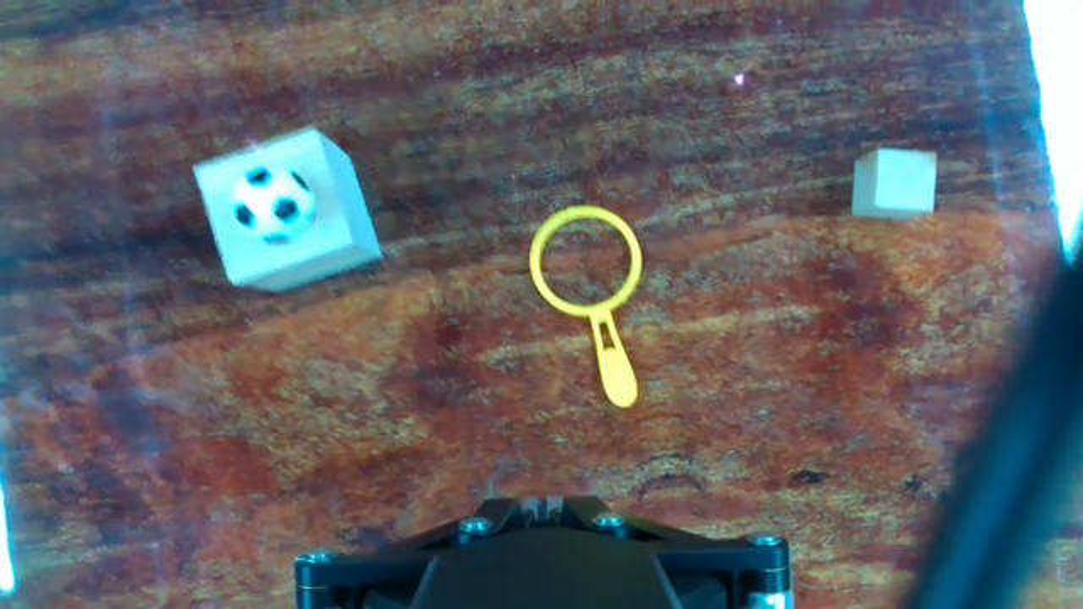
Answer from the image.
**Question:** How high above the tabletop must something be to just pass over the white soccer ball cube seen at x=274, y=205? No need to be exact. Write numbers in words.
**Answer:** Ninety-two millimetres.

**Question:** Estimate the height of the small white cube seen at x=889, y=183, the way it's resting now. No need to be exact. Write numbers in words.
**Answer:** Thirty millimetres.

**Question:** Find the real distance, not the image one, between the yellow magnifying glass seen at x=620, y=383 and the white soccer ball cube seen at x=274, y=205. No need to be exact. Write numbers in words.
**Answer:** One hundred ninety-seven millimetres.

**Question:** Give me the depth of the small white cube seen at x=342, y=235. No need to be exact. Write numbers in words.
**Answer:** Three hundred sixty-one millimetres.

